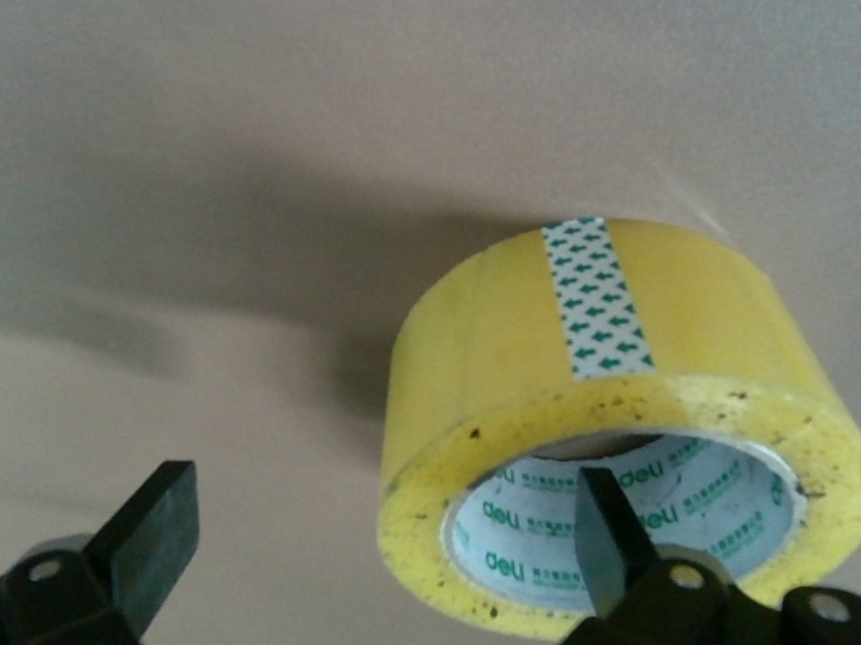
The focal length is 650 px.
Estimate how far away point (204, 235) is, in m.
0.155
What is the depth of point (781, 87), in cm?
12.9
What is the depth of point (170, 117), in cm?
13.7
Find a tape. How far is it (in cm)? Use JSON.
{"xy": [628, 349], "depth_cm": 12.2}
